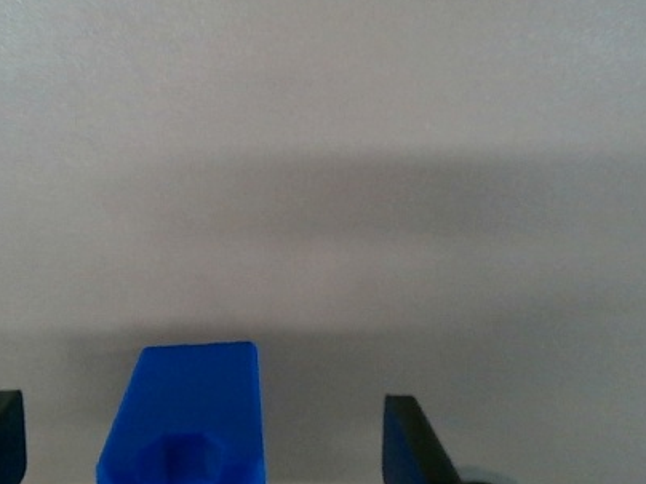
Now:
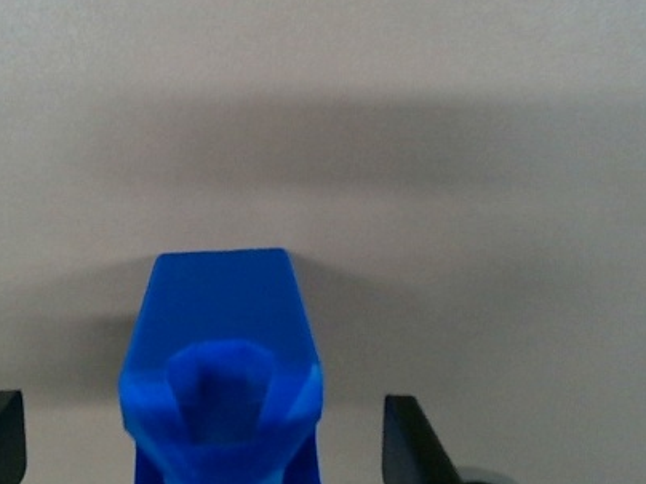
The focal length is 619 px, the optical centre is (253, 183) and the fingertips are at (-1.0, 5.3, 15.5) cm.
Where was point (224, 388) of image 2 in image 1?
[187, 467]
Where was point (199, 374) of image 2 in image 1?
[165, 457]
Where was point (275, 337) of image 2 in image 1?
[231, 431]
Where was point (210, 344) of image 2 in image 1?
[176, 434]
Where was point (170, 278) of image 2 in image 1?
[150, 372]
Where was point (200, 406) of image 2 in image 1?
[165, 483]
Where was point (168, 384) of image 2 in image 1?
[136, 470]
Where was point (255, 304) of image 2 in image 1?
[218, 398]
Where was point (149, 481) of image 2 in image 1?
out of view
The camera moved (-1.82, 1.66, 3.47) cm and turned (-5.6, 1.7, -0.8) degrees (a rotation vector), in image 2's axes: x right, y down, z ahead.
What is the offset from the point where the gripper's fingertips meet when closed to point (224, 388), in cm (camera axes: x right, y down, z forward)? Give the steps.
Same point in image 1: (187, 467)
Lens distortion: small
With the camera's turn undone = (187, 467) rotated by (5.6, -1.7, 0.8) degrees = (168, 397)
Parallax in x = 168 - 224 = -56 px
Pixels from centre = 168 - 253 = -85 px
Depth = (focal length · move right - pixels from centre · move ahead) / parallax = (619 · (-1.82) - (-85) · 3.47) / (-56) = (-1126.58 - (-294.95)) / (-56) = -831.63 / (-56) = 14.9 cm
Right of the camera = (x - centre x) · depth / focal length = (224 - 253) · 14.9 / 619 = -0.7 cm
Down from the camera = (y - centre y) · depth / focal length = (388 - 183) · 14.9 / 619 = 4.9 cm
Offset = (right, down, depth) - fingertips = (-0.7, 4.9, 14.9) - (-1.0, 5.3, 15.5) = (0.3, -0.4, -0.6) cm
Between the fingers? yes
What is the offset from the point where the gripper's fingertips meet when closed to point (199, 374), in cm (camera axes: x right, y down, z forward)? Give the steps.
Same point in image 1: (165, 457)
Lens distortion: small
With the camera's turn undone = (165, 457) rotated by (5.6, -1.7, 0.8) degrees = (146, 387)
Parallax in x = 146 - 199 = -53 px
Pixels from centre = 146 - 253 = -107 px
Depth = (focal length · move right - pixels from centre · move ahead) / parallax = (619 · (-1.82) - (-107) · 3.47) / (-53) = (-1126.58 - (-371.29)) / (-53) = -755.29 / (-53) = 14.3 cm
Right of the camera = (x - centre x) · depth / focal length = (199 - 253) · 14.3 / 619 = -1.2 cm
Down from the camera = (y - centre y) · depth / focal length = (374 - 183) · 14.3 / 619 = 4.4 cm
Offset = (right, down, depth) - fingertips = (-1.2, 4.4, 14.3) - (-1.0, 5.3, 15.5) = (-0.2, -0.9, -1.2) cm
Between the fingers? maybe
